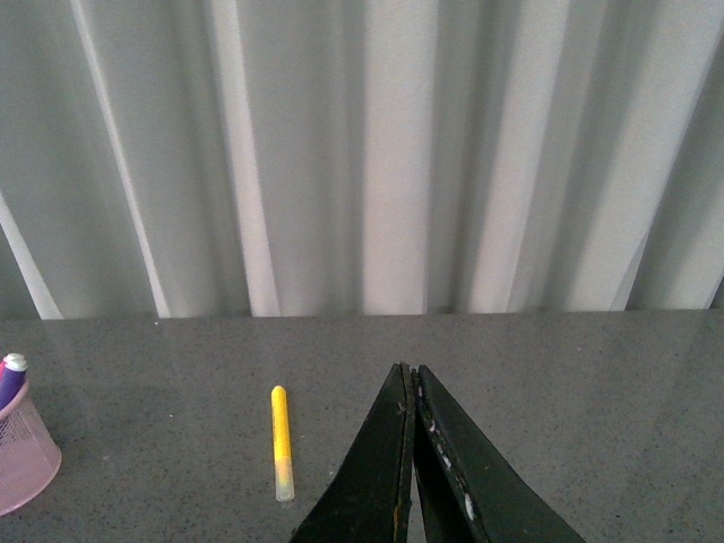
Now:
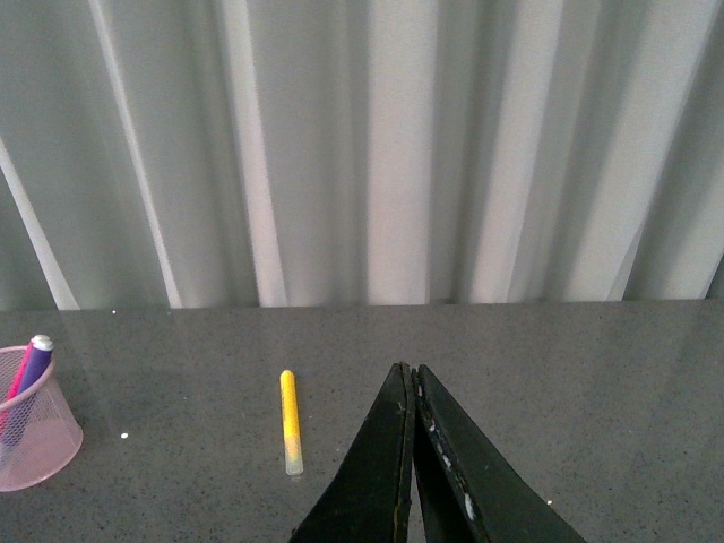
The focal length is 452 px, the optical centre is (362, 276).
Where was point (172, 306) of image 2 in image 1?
[160, 315]
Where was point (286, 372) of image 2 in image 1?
[278, 388]
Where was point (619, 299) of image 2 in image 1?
[622, 309]
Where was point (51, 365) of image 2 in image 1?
[25, 386]
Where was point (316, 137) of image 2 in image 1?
[309, 141]
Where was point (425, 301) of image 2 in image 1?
[423, 311]
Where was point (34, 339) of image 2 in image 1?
[7, 359]
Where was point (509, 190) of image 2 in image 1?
[510, 197]
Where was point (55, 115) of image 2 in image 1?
[35, 117]
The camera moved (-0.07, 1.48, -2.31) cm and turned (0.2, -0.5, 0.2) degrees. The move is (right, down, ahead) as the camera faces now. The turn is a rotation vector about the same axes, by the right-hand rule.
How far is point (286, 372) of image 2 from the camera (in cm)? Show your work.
In image 1: (278, 388)
Lens distortion: small
With the camera's turn undone = (278, 388) rotated by (-0.2, 0.5, -0.2) degrees = (282, 390)
Shift in y = 390 - 372 = 18 px
Pixels from centre = 390 - 276 = 114 px
Depth = (focal length * move down - pixels from centre * move ahead) / shift = (452 * 1.48 - 114 * (-2.31)) / 18 = (668.96 - (-263.34)) / 18 = 932.3 / 18 = 51.8 cm
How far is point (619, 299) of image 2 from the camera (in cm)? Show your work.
In image 1: (622, 309)
Lens distortion: small
With the camera's turn undone = (622, 309) rotated by (-0.2, 0.5, -0.2) degrees = (627, 310)
Shift in y = 310 - 299 = 11 px
Pixels from centre = 310 - 276 = 34 px
Depth = (focal length * move down - pixels from centre * move ahead) / shift = (452 * 1.48 - 34 * (-2.31)) / 11 = (668.96 - (-78.54)) / 11 = 747.5 / 11 = 68.0 cm
